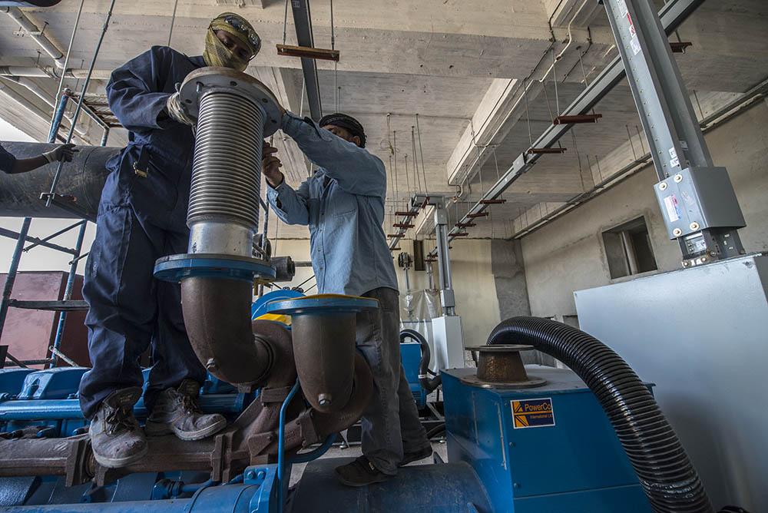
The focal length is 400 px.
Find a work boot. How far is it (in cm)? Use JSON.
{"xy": [183, 414], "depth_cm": 152.0}
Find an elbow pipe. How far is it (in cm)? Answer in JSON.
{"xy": [225, 329], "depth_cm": 119.3}
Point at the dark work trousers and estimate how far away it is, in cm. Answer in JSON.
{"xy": [134, 310], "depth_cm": 155.6}
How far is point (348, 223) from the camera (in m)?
1.956
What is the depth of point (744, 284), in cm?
140.9
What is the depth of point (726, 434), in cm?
148.5
